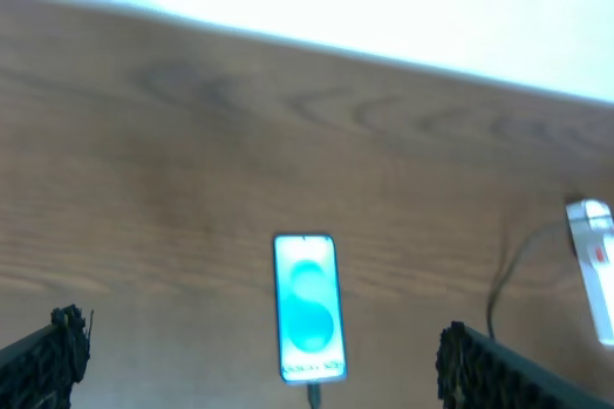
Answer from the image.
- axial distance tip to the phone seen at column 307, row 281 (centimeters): 28
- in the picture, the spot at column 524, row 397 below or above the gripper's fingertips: below
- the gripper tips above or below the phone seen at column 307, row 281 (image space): below
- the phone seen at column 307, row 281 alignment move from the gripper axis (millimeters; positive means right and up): [52, -190]
